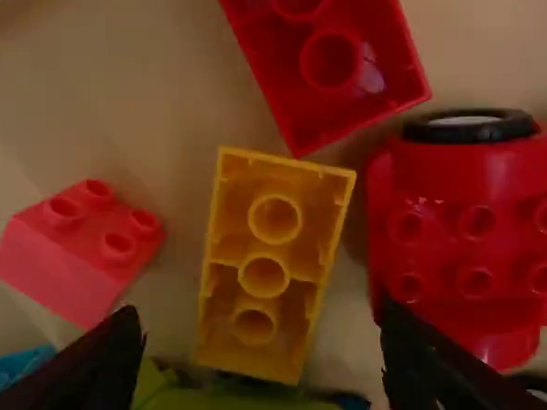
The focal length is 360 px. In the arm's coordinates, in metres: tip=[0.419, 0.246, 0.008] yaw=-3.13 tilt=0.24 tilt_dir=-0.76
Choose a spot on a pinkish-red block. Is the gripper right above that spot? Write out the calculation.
Pinkish-red block: pixel (78, 249)
Spot straight below the gripper: (262, 320)
Gap right in the image ≈ -0.045 m
Gap up in the image ≈ 0.022 m
Image right, in the arm's axes = (cos(yaw), sin(yaw)) = (cos(-3.13), sin(-3.13)) = (-1.000, -0.012)
Image up, in the arm's axes = (-sin(yaw), cos(yaw)) = (0.012, -1.000)
Move = gap right × image right + gap up × image up = -0.045 × (-1.000, -0.012) + 0.022 × (0.012, -1.000) = (0.045, -0.021) m
Target = tip + move = (0.419, 0.246) + (0.045, -0.021) = (0.464, 0.225) m
Distance to move = √(0.045² + (-0.021)²) = 0.050 m
Lined up (within 0.02 m)? 0.050 ≥ 0.02, so no
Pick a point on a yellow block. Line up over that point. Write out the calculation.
Yellow block: pixel (275, 221)
Spot straight below the gripper: (262, 320)
Gap right in the image ≈ 0.002 m
Gap up in the image ≈ 0.027 m
Image right, in the arm's axes = (cos(yaw), sin(yaw)) = (cos(-3.13), sin(-3.13)) = (-1.000, -0.012)
Image up, in the arm's axes = (-sin(yaw), cos(yaw)) = (0.012, -1.000)
Move = gap right × image right + gap up × image up = 0.002 × (-1.000, -0.012) + 0.027 × (0.012, -1.000) = (-0.002, -0.027) m
Target = tip + move = (0.419, 0.246) + (-0.002, -0.027) = (0.417, 0.219) m
Distance to move = √((-0.002)² + (-0.027)²) = 0.027 m
Lined up already (within 0.02 m)? 0.027 ≥ 0.02, so no
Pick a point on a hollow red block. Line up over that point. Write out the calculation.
Hollow red block: pixel (331, 55)
Spot straight below the gripper: (262, 320)
Gap right in the image ≈ 0.015 m
Gap up in the image ≈ 0.066 m
Image right, in the arm's axes = (cos(yaw), sin(yaw)) = (cos(-3.13), sin(-3.13)) = (-1.000, -0.012)
Image up, in the arm's axes = (-sin(yaw), cos(yaw)) = (0.012, -1.000)
Move = gap right × image right + gap up × image up = 0.015 × (-1.000, -0.012) + 0.066 × (0.012, -1.000) = (-0.014, -0.066) m
Target = tip + move = (0.419, 0.246) + (-0.014, -0.066) = (0.405, 0.180) m
Distance to move = √((-0.014)² + (-0.066)²) = 0.067 m
Lined up already (within 0.02 m)? 0.067 ≥ 0.02, so no
